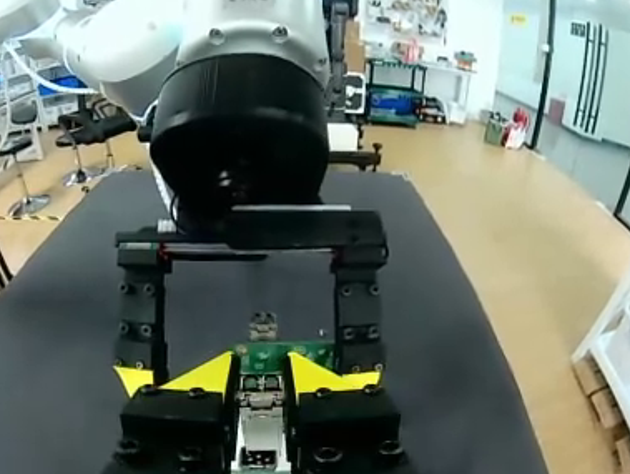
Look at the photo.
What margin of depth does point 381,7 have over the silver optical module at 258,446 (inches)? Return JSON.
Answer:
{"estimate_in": 131.3}
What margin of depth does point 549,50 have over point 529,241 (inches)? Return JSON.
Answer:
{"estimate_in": 42.3}
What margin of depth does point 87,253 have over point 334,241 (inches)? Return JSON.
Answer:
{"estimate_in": 12.2}
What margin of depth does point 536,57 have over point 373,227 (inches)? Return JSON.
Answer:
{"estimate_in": 121.5}
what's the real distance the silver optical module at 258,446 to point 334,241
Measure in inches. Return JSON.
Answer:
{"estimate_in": 3.7}
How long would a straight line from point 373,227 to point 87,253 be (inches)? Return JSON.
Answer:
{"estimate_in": 19.1}
